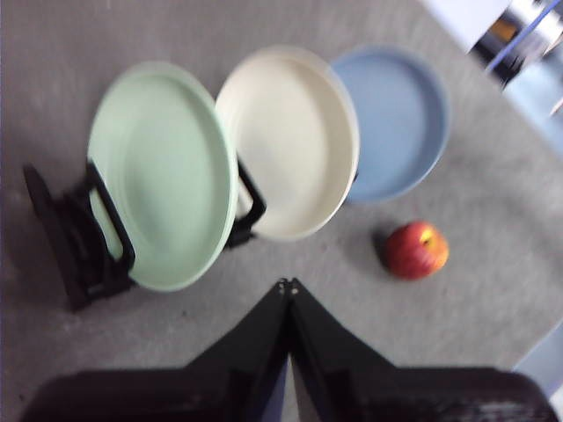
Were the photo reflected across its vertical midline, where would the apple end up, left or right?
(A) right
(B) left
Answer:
(B)
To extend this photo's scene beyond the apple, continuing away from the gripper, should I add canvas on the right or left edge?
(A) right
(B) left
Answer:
(A)
